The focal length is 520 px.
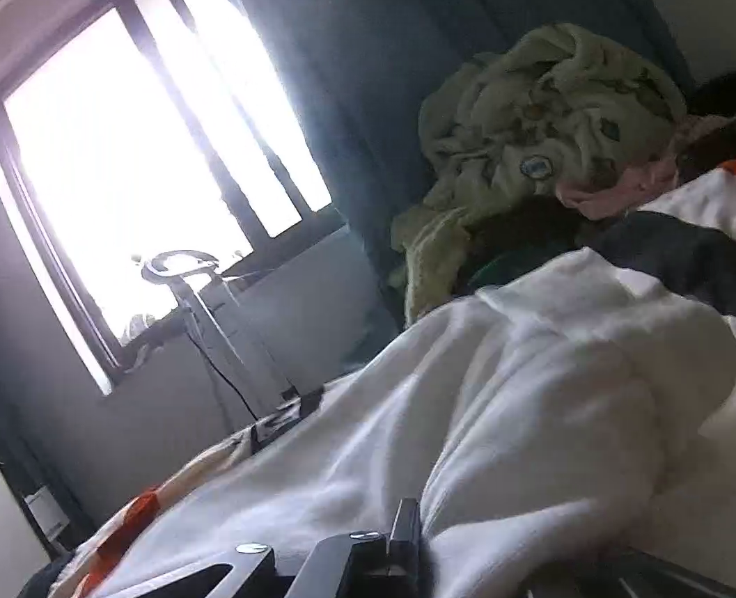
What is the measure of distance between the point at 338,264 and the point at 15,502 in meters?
1.24

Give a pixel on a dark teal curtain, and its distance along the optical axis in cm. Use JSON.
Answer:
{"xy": [375, 44], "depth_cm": 152.6}

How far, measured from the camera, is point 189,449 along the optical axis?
163.6 cm

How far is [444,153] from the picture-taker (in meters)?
1.45

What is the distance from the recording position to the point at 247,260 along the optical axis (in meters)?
1.74

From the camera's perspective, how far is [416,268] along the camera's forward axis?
120.6cm

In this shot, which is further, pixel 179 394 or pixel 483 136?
pixel 179 394

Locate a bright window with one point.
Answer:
(151, 148)

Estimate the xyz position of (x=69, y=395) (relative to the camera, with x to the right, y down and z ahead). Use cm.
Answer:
(-111.8, 30.3, 167.7)

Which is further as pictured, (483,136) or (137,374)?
(137,374)

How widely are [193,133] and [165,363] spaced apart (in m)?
0.81

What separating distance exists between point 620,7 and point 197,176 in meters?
1.62

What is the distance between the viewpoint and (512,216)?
46.41 inches

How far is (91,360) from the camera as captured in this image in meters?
1.73

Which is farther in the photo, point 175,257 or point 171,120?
point 171,120

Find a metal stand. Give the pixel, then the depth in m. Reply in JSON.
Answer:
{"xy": [200, 312], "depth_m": 1.462}

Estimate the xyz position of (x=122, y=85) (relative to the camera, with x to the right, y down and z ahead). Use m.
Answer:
(-0.963, -0.858, 1.741)

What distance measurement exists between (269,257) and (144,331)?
0.53 m

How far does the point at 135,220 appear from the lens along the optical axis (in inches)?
70.60

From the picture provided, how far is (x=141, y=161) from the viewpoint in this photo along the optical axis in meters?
1.77
